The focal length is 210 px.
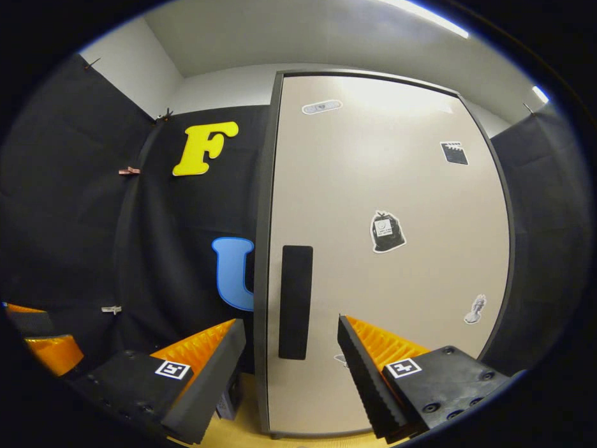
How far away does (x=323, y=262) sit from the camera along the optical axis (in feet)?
0.729

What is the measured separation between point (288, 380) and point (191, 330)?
688 millimetres

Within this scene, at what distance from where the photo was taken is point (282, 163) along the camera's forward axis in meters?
0.250

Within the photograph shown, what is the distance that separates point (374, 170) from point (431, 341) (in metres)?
0.267

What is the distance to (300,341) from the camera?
184 millimetres

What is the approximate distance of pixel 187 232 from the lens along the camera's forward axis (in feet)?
2.383

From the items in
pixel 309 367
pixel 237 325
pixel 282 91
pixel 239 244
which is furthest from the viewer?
pixel 239 244

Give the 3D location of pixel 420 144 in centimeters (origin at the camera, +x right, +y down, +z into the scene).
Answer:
(17.3, -12.7, 23.3)

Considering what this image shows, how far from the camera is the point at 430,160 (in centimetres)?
22.8

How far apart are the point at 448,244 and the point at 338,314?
0.168m

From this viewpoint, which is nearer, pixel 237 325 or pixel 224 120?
pixel 237 325

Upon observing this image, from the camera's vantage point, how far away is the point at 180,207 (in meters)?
0.740

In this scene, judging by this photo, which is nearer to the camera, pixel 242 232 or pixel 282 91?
pixel 282 91

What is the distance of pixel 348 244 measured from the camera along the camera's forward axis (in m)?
0.223

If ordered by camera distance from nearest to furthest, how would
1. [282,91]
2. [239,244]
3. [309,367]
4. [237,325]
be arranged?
[237,325] < [309,367] < [282,91] < [239,244]

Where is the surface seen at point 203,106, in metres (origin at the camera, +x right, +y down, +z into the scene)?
(-0.506, -0.727, 0.854)

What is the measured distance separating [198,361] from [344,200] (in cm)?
21.9

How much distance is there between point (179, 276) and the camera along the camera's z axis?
696mm

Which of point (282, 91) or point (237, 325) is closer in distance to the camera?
point (237, 325)

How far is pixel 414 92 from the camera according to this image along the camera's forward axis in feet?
0.833

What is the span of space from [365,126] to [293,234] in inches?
7.76

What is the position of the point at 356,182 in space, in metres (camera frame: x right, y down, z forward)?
(0.070, -0.057, 0.234)

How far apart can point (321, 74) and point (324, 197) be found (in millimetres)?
282
